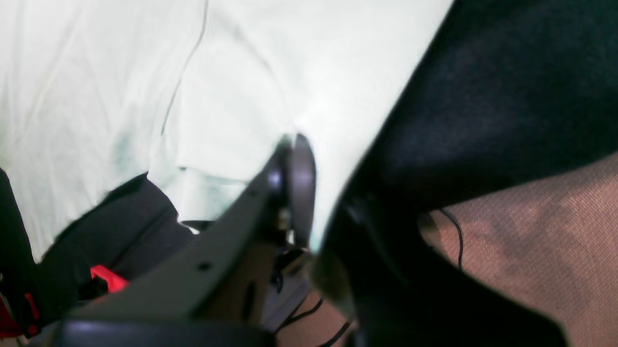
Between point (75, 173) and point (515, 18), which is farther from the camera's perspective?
point (75, 173)

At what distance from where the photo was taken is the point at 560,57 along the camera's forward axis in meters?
0.073

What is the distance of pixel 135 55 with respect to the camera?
0.165 meters

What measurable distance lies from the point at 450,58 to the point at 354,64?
0.031 metres

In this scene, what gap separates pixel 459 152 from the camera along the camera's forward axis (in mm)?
90

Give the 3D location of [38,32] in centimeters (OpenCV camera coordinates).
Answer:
(-23.5, -12.3, 22.4)

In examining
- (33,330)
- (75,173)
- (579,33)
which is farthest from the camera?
(33,330)

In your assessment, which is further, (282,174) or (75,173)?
(75,173)

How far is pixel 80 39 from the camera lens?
0.193 meters

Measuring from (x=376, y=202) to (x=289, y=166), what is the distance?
3.1 cm

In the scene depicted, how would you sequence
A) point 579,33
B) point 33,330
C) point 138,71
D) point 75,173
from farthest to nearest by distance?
1. point 33,330
2. point 75,173
3. point 138,71
4. point 579,33

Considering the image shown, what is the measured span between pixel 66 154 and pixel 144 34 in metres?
0.170

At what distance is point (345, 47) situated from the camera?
0.296 feet

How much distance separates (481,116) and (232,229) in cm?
8.3

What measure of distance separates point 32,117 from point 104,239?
0.512 ft

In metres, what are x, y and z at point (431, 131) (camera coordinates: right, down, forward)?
(0.043, -0.015, 0.092)

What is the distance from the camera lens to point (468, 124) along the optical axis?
0.284 feet

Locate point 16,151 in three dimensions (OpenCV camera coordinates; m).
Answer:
(-0.356, -0.027, 0.315)

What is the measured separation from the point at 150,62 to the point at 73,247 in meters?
0.255

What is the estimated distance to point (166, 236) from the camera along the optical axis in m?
0.195

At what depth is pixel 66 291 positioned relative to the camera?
1.114 feet

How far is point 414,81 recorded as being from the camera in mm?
88

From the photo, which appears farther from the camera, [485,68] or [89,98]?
[89,98]
